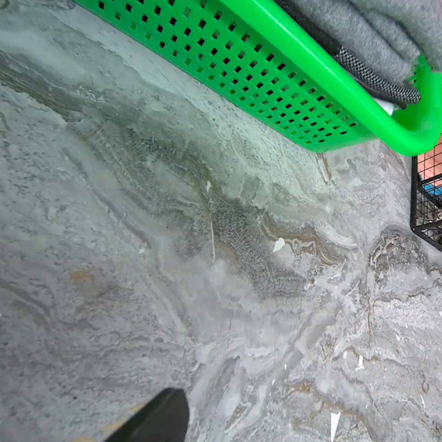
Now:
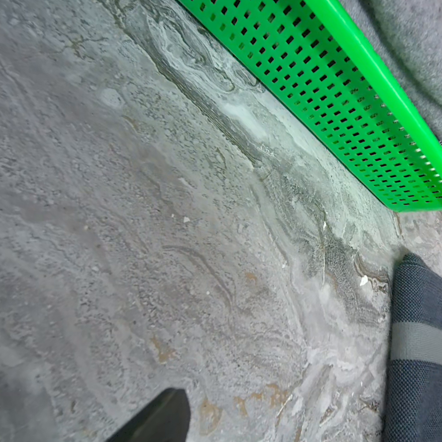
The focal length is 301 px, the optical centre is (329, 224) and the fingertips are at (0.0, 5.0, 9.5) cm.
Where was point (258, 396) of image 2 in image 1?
[116, 427]
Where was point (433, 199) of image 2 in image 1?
[347, 129]
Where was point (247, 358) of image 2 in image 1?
[90, 384]
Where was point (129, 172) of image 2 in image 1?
out of view
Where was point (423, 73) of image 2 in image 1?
out of view
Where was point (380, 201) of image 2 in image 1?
[294, 143]
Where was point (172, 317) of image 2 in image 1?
out of view
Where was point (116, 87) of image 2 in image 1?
out of view
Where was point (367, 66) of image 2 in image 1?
out of view
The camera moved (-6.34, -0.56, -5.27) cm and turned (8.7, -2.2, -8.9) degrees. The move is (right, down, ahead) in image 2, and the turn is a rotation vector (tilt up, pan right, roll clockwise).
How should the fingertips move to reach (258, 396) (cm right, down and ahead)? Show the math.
Same point in image 1: (116, 427)
Lens distortion: small
With the camera's turn undone = (116, 427) rotated by (-8.7, 2.2, 8.9) degrees = (75, 454)
Parallax in x = 75 - 258 = -183 px
Pixels from centre = 75 - 329 = -254 px
Depth = (focal length * move right - pixels from centre * move ahead) / parallax = (301 * (-6.34) - (-254) * (-5.27)) / (-183) = (-1908.34 - 1338.58) / (-183) = -3246.92 / (-183) = 17.7 cm
Right of the camera ~ -4.2 cm
Down from the camera ~ 9.4 cm
From the fingertips = (right, down, depth) - fingertips = (-4.2, 9.4, 17.7) - (0.0, 5.0, 9.5) = (-4.2, 4.4, 8.2) cm
Is that point where the fingertips would close? no
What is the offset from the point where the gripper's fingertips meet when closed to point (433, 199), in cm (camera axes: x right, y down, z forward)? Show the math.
Same point in image 1: (347, 129)
Lens distortion: small
With the camera's turn undone = (347, 129) rotated by (-8.7, 2.2, 8.9) degrees = (368, 182)
Parallax in x = 368 - 433 = -65 px
Pixels from centre = 368 - 329 = 39 px
Depth = (focal length * move right - pixels from centre * move ahead) / parallax = (301 * (-6.34) - 39 * (-5.27)) / (-65) = (-1908.34 - (-205.53)) / (-65) = -1702.81 / (-65) = 26.2 cm
Right of the camera ~ 9.1 cm
Down from the camera ~ -2.0 cm
From the fingertips = (right, down, depth) - fingertips = (9.1, -2.0, 26.2) - (0.0, 5.0, 9.5) = (9.1, -7.0, 16.7) cm
Is that point where the fingertips would close? no
